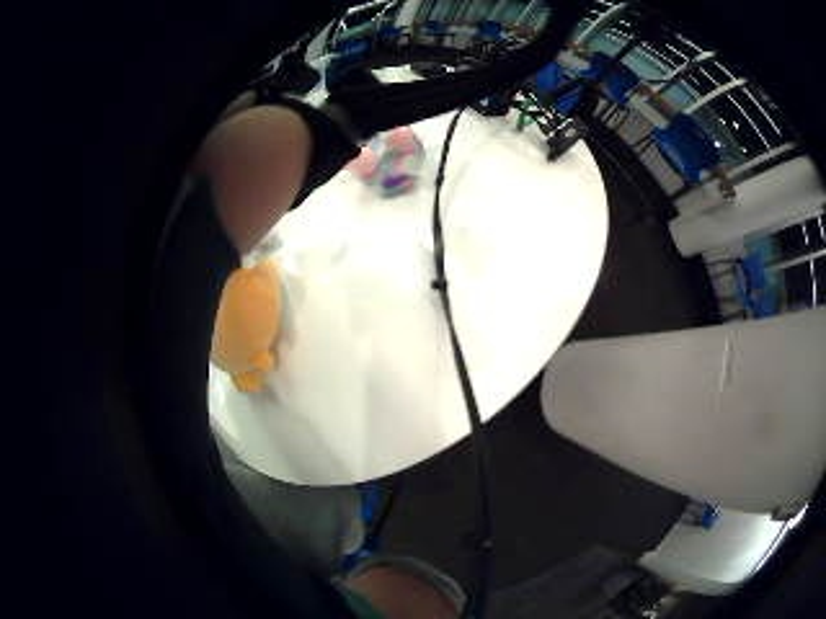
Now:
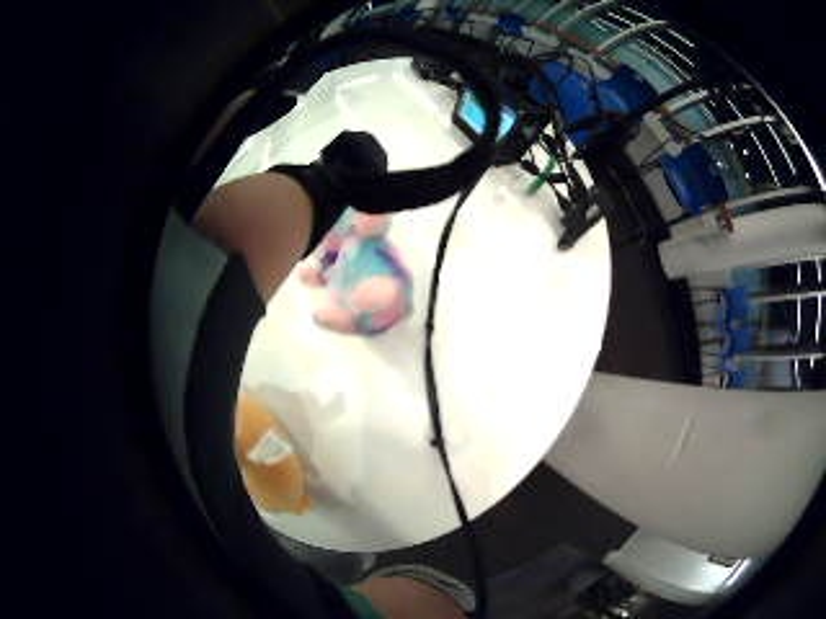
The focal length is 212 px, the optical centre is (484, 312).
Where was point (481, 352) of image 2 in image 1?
[485, 214]
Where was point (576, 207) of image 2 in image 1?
[557, 131]
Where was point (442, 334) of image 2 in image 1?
[449, 199]
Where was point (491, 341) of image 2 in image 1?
[494, 208]
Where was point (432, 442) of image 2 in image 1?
[434, 284]
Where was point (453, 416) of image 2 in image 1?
[459, 267]
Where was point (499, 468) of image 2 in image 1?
[515, 338]
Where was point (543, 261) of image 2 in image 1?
[534, 167]
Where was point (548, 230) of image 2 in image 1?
[536, 152]
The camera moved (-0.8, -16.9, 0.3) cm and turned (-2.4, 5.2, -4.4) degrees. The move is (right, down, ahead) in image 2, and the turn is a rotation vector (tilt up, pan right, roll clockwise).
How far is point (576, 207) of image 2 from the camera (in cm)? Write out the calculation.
In image 1: (557, 131)
Lens distortion: too large to triangulate
Depth by eye: about 26.0 cm
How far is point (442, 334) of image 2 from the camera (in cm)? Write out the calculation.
In image 1: (449, 199)
Lens distortion: too large to triangulate
Depth by eye: about 21.4 cm
